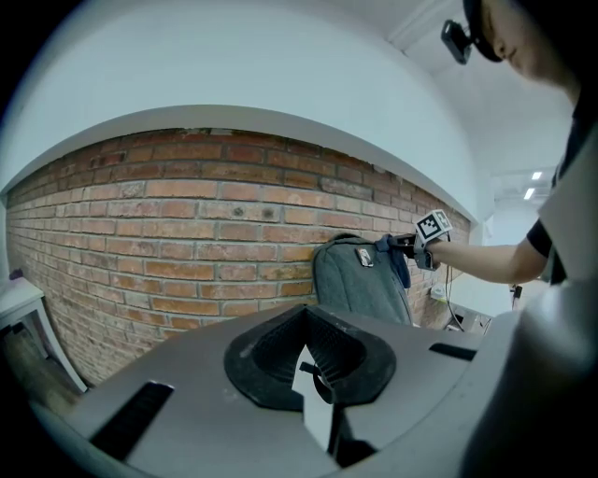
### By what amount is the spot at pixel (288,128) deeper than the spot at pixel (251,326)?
0.241 meters

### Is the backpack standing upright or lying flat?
The backpack is standing upright.

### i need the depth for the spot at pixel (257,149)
0.375 meters

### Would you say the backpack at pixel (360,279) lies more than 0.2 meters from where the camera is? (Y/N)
Y

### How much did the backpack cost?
I can't tell the backpack's price from the photo.

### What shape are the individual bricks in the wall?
Rectangular

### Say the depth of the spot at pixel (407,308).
0.307 meters

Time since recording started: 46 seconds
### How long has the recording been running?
The recording has been running for 46 seconds.

